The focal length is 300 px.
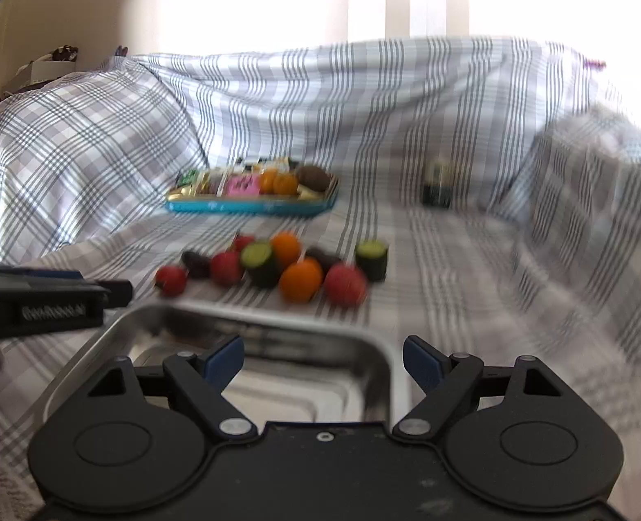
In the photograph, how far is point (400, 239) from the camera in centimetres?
41.9

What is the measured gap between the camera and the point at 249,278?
0.303 meters

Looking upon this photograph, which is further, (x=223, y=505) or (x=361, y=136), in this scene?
(x=361, y=136)

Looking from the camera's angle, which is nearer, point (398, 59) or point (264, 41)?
point (398, 59)

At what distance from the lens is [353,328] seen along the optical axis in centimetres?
23.6

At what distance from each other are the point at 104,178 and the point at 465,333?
59.4 cm

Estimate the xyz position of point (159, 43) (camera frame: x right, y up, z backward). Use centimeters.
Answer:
(-43.3, 57.9, -58.0)

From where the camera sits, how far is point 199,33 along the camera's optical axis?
561 mm

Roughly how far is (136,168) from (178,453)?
60.6 cm

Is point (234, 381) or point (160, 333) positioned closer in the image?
point (234, 381)

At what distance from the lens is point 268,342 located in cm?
24.4

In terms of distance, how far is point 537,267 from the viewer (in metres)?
0.278

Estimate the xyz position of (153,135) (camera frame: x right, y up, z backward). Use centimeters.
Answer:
(-35.5, 26.5, -54.2)

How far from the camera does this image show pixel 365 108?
53.3 centimetres

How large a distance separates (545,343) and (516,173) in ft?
1.429

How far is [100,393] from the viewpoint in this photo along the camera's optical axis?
63 mm

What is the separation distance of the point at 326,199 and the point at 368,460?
455 mm

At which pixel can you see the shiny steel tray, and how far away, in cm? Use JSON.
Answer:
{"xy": [254, 324], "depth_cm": 24.6}
